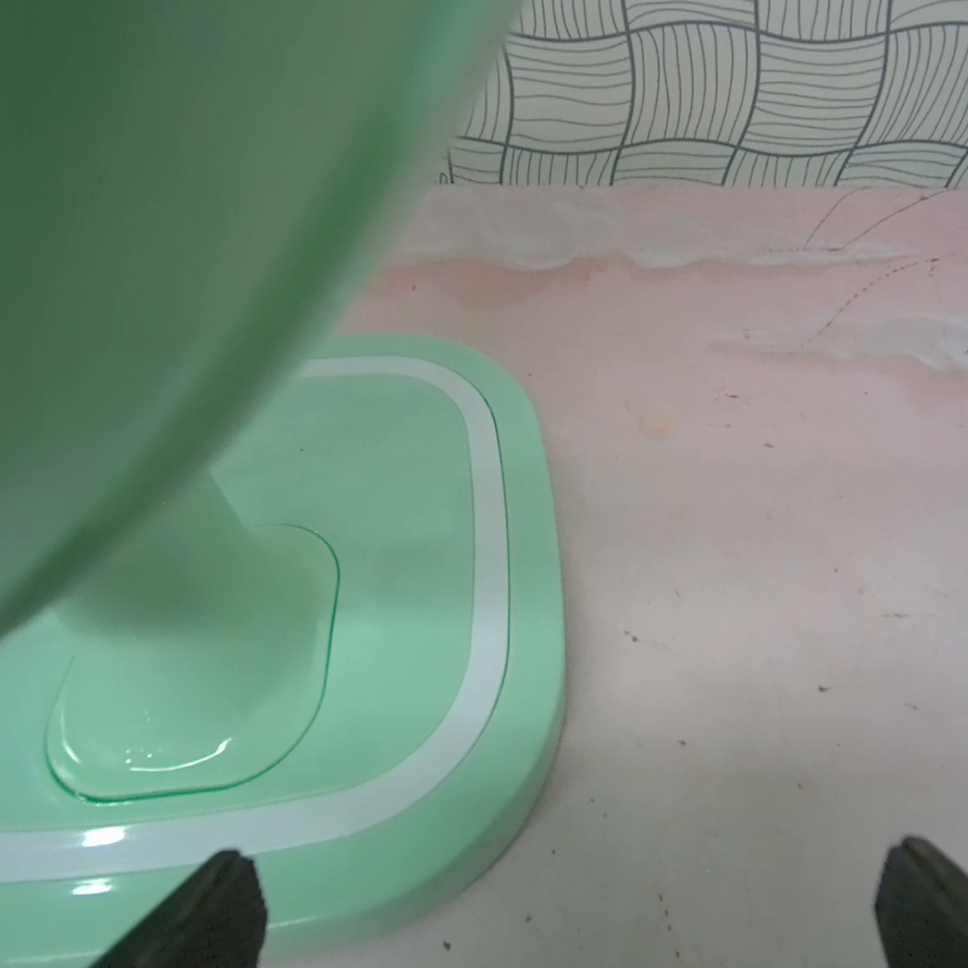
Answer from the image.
Which way is the green fan at (422, 637) from the fingertips, left or right, and how far? Reply in plain English.
Roughly 3.8 centimetres left for the green fan at (422, 637).

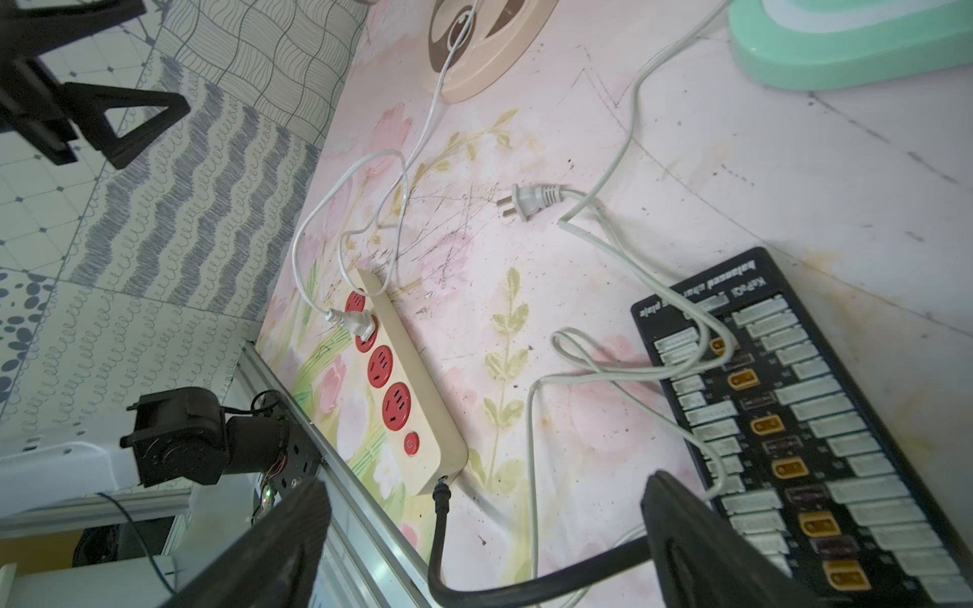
Which way is the board at (822, 421) from the fingertips, left or right, and how far? Reply in plain English.
Roughly 13.7 centimetres right for the board at (822, 421).

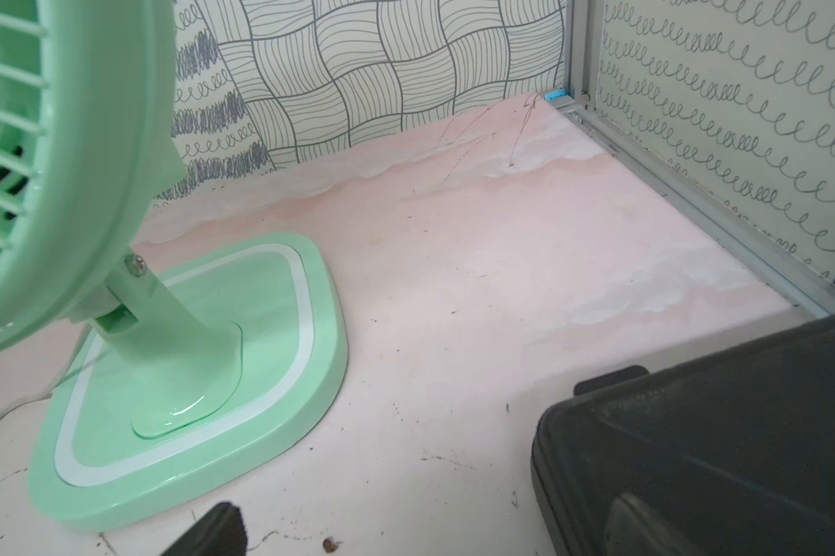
Which way is the black case at (807, 468) from the fingertips, left or right, and how far? Reply in plain English.
Roughly 10.9 centimetres right for the black case at (807, 468).

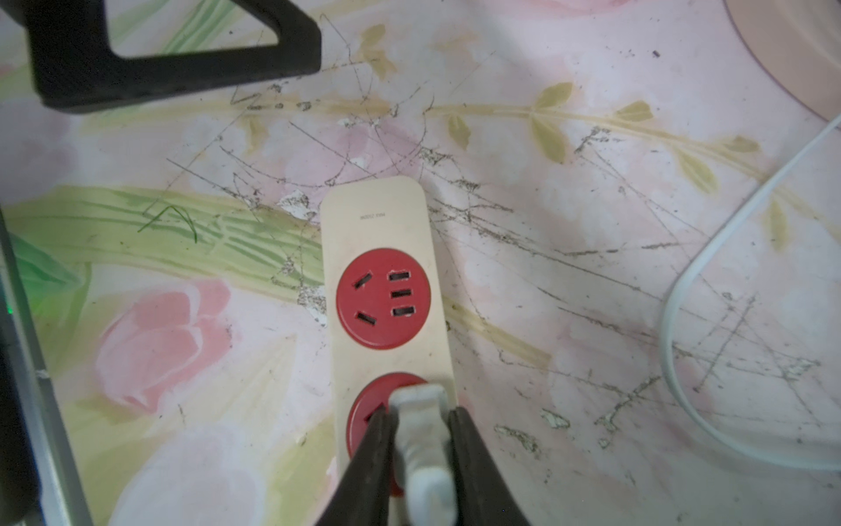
Which way is the white plug at (422, 460) from the fingertips, left or right, and how far? Reply in plain English.
Roughly 0.1 centimetres right for the white plug at (422, 460).

